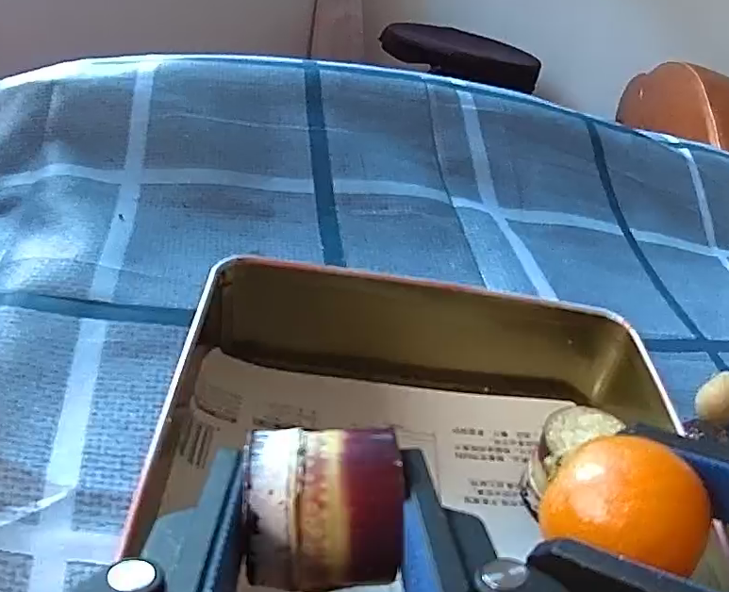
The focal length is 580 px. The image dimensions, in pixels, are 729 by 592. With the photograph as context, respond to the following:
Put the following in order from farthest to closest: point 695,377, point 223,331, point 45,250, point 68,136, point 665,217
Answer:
point 665,217
point 68,136
point 695,377
point 45,250
point 223,331

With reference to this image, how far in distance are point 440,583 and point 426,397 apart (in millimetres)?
136

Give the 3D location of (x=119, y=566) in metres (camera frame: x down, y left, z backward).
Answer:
(0.041, 0.037, -0.075)

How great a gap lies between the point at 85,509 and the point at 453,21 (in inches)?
100.18

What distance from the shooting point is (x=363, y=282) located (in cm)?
19.1

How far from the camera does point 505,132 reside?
1.205 ft

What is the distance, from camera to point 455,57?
1.89 meters

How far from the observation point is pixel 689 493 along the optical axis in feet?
0.34

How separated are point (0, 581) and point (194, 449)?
2.87 inches

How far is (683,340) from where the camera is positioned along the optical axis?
0.29 meters

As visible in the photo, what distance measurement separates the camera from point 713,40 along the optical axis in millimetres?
1949

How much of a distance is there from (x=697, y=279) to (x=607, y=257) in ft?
0.27

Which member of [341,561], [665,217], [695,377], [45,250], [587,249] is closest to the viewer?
[341,561]

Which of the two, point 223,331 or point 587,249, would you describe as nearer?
point 223,331

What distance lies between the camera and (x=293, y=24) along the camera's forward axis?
2079mm

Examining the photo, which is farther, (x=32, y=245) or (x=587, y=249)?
(x=587, y=249)

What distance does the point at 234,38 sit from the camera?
5.709ft

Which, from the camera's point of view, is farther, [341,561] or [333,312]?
[333,312]

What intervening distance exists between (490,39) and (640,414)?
231.2cm

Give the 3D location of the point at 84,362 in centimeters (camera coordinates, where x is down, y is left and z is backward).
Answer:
(2.4, 10.2, -19.1)

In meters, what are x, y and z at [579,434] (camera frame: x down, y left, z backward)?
(0.042, -0.068, -0.168)

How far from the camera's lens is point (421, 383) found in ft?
0.71
